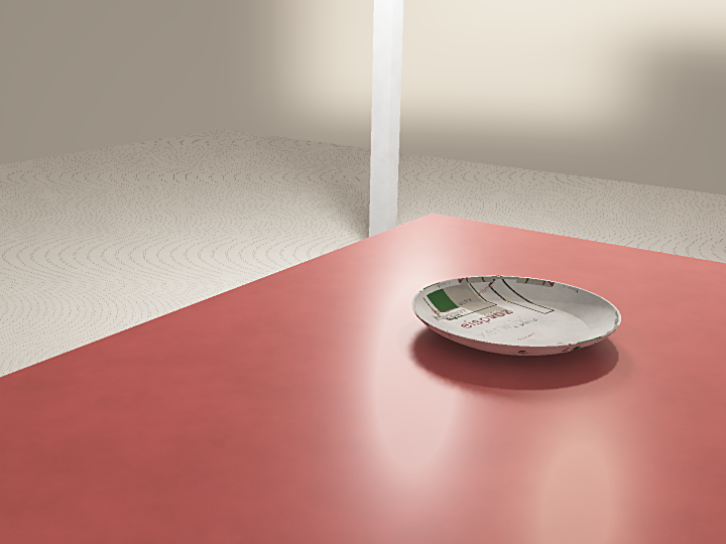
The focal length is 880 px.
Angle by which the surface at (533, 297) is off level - 28°
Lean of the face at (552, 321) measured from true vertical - 90°
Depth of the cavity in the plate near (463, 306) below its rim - 1.6 centimetres
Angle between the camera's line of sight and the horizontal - 18°
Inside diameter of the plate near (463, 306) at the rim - 16.3 centimetres
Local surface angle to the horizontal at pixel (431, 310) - 30°
